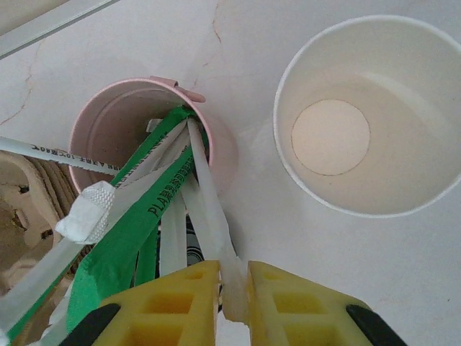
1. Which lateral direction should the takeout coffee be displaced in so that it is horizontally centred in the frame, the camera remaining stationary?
left
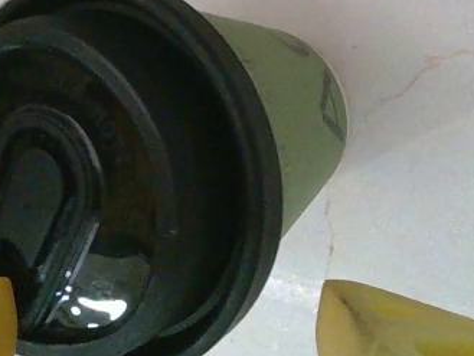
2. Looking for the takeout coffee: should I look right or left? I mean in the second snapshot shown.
left
